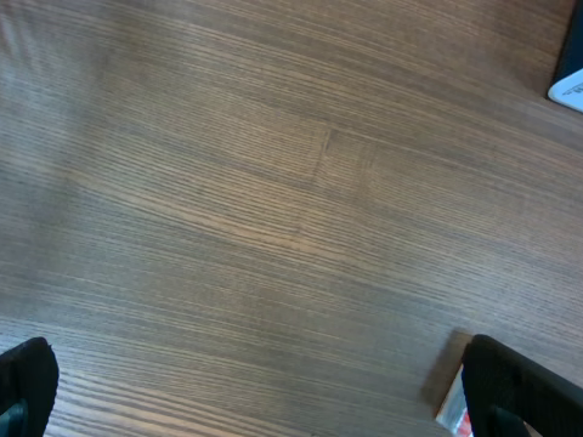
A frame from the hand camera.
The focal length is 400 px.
Q: What is the distance between the camera and pixel (442, 296)? Measure in millimetres. Tell me briefly.
A: Its depth is about 320 mm.
Q: Tell me if pixel (197, 268) is nearer to the camera than 200 mm. Yes or no?
A: No
Q: How far is pixel (424, 121) from where the picture was taken? Measure in millimetres. Tell me briefly.
A: Pixel (424, 121) sits about 314 mm away.
Q: Which is further into the scene, pixel (130, 129) or pixel (559, 234)? Tell me briefly.
A: Looks like pixel (559, 234).
Q: Estimate the camera's range to pixel (286, 52). Measure in millimetres. Tell me briefly.
A: I'd estimate 291 mm.
Q: is pixel (525, 92) closer than 700 mm to the camera
Yes or no?
A: Yes
Q: Give an estimate of the distance between pixel (197, 268) and pixel (130, 129). Measure in millimetres. Tell me briefly.
A: Roughly 109 mm in a straight line.
